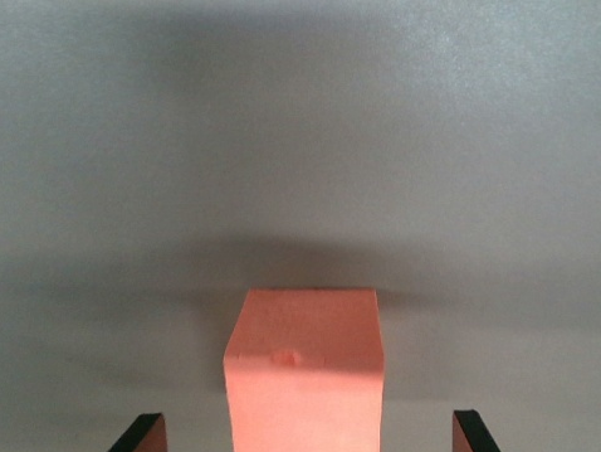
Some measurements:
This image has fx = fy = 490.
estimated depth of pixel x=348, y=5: 7.8 in
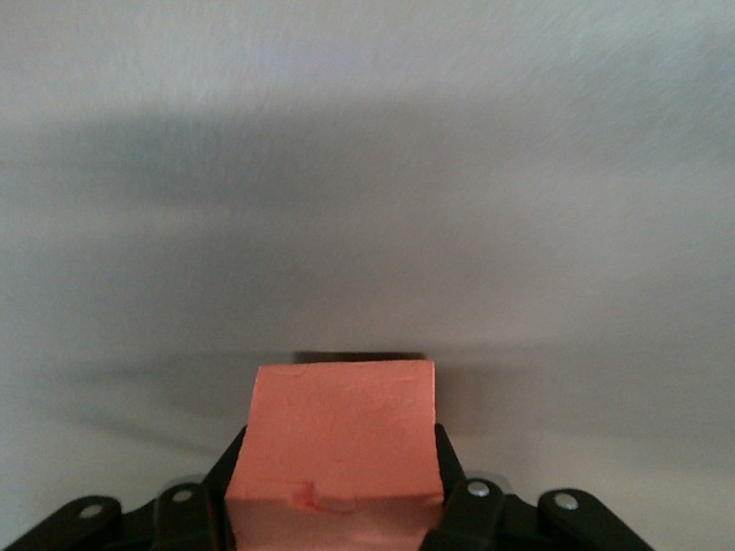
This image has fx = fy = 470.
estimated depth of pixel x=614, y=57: 5.1 in
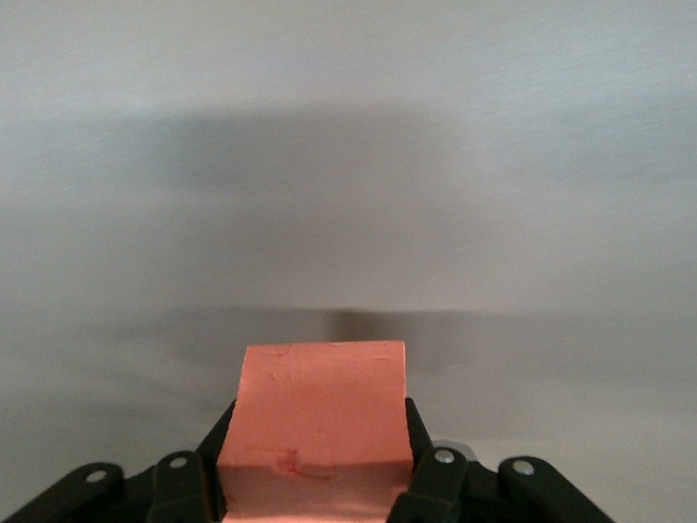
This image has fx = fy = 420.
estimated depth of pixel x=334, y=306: 8.3 in
